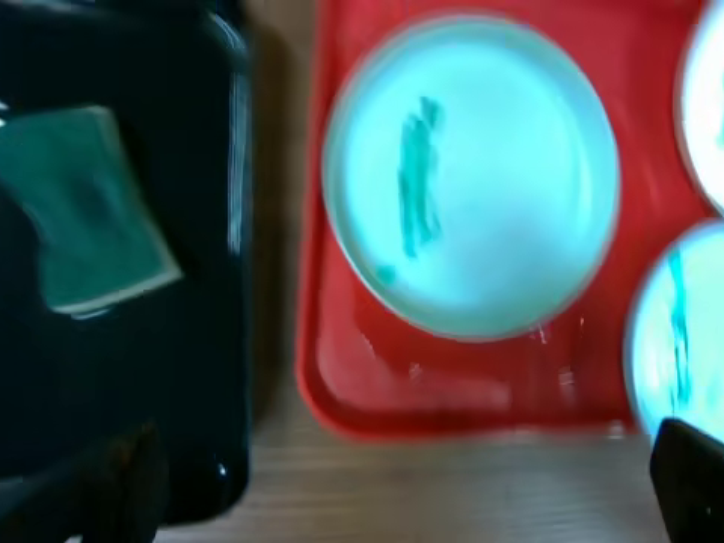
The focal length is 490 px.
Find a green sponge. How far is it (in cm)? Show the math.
Pixel: (79, 213)
Edge pixels: (37, 114), (118, 303)
Span in the image = √((118 − 37)² + (303 − 114)²) = 206 px
Real span ≈ 9.1 cm
Depth = focal length × real span ÷ span in the image = 490 × 9.1 ÷ 206 = 21.6 cm
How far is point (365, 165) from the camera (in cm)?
28.3
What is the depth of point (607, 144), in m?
0.306
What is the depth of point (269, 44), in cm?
26.8
